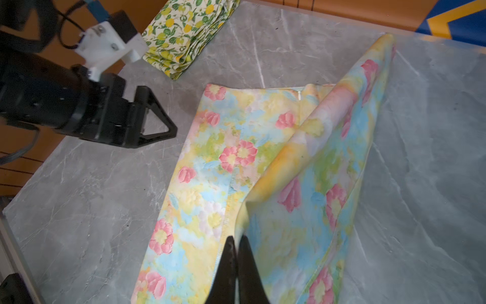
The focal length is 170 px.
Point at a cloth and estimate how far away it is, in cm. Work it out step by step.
Location: (259, 147)
Endpoints: (182, 150), (359, 191)
Span in the image = sqrt((359 - 182)^2 + (191 - 150)^2) = 182 px
Real span ≈ 29.6 cm
Distance from the camera = focal length * real span / span in the image = 170 * 29.6 / 182 = 27.6 cm
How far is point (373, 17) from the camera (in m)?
0.349
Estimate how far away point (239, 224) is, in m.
0.097
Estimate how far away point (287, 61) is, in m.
0.346
